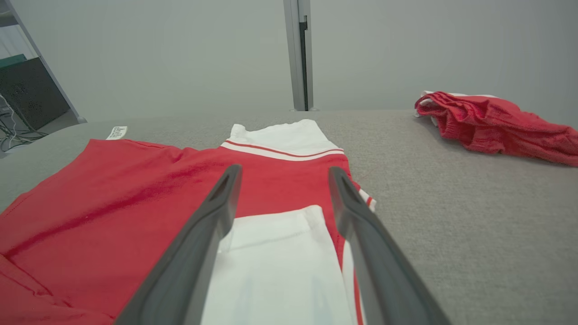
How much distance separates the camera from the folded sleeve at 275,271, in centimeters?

15.9 cm

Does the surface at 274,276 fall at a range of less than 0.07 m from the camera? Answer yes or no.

No

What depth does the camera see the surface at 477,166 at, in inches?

9.3 in

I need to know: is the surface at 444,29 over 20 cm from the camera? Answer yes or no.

Yes

